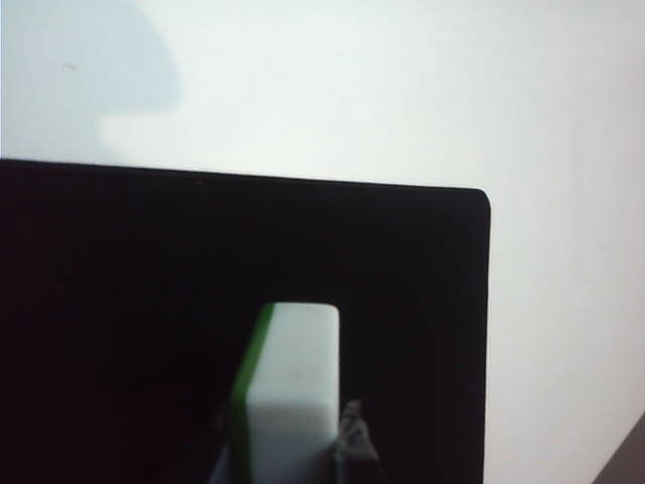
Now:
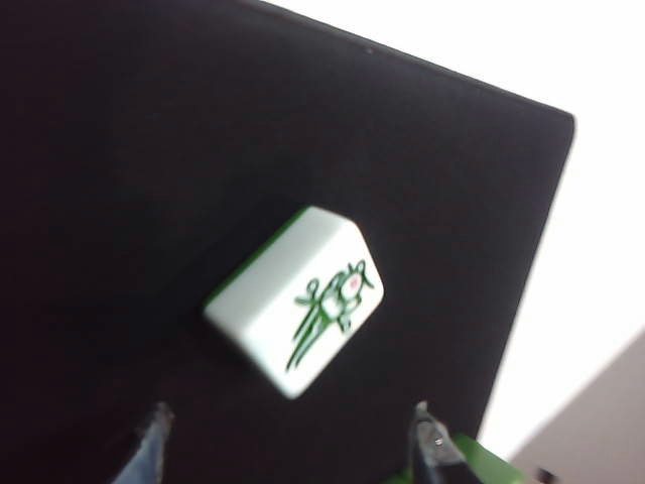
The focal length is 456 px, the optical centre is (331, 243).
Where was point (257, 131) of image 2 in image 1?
[72, 276]
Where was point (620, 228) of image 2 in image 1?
[592, 281]
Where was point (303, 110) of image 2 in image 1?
[129, 245]
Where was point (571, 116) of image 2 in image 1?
[480, 190]
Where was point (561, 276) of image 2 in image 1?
[531, 343]
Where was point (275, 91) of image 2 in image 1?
[88, 235]
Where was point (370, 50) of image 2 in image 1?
[203, 177]
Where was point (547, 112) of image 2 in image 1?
[448, 190]
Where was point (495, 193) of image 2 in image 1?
[407, 277]
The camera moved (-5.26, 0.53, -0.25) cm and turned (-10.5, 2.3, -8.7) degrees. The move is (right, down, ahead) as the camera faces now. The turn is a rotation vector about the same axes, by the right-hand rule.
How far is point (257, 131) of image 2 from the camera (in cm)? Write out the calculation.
Same point in image 1: (72, 276)
Lens distortion: small
Without the rotation = (72, 276) rotated by (10.5, -2.3, 8.7) degrees = (48, 150)
Shift in x = 48 - 257 = -209 px
Pixels from centre = 48 - 331 = -283 px
Depth = (focal length * move right - pixels from centre * move ahead) / shift = (456 * (-5.26) - (-283) * (-0.25)) / (-209) = (-2398.56 - 70.75) / (-209) = -2469.31 / (-209) = 11.8 cm
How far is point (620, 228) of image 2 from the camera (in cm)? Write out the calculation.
Same point in image 1: (592, 281)
Lens distortion: small
Without the rotation = (592, 281) rotated by (10.5, -2.3, 8.7) degrees = (565, 234)
Shift in x = 565 - 620 = -55 px
Pixels from centre = 565 - 331 = 234 px
Depth = (focal length * move right - pixels from centre * move ahead) / shift = (456 * (-5.26) - 234 * (-0.25)) / (-55) = (-2398.56 - (-58.5)) / (-55) = -2340.06 / (-55) = 42.5 cm
